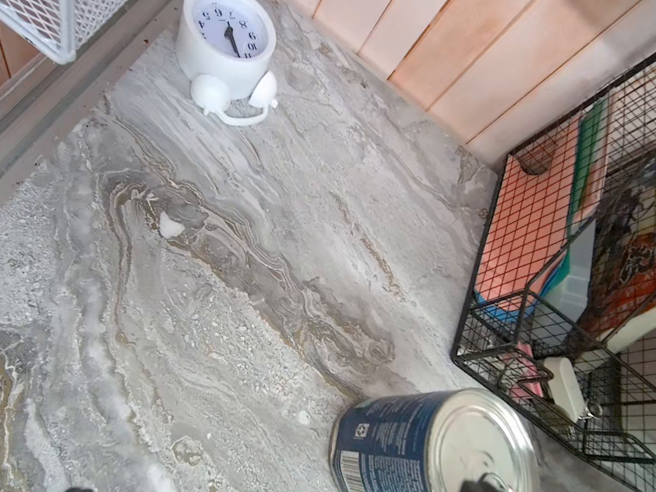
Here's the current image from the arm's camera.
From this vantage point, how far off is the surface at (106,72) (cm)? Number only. 32.1
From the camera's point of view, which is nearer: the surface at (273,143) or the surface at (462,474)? surface at (462,474)
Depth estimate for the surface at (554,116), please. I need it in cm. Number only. 50.2
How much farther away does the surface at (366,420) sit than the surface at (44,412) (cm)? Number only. 5.9
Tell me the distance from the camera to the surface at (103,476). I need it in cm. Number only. 21.4
